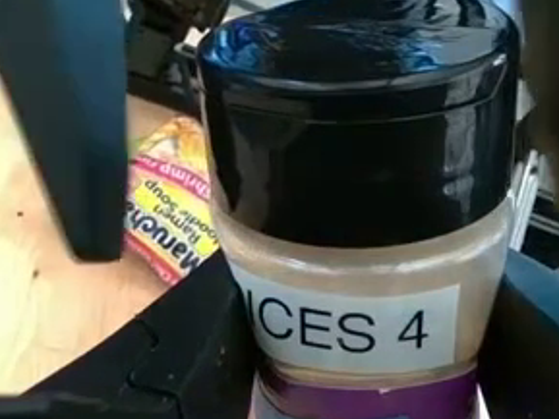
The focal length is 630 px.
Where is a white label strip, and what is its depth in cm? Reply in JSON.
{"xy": [331, 333], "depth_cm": 8.0}
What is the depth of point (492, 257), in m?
0.081
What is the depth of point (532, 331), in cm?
7.7
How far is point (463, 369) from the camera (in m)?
0.086
